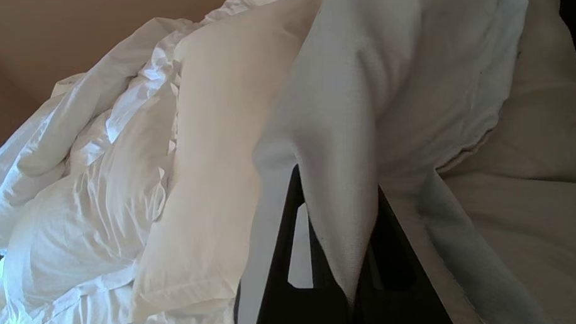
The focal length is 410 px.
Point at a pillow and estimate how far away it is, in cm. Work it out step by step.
Pixel: (236, 55)
Edges: (166, 309), (253, 9)
Size in the image = √((253 - 166)² + (309 - 9)²) = 312 px
True size ≈ 66.0 cm
Distance = focal length · true size / size in the image = 410 · 66.0 / 312 = 86.7 cm
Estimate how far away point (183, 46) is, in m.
1.005
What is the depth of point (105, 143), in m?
1.295
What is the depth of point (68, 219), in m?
0.948
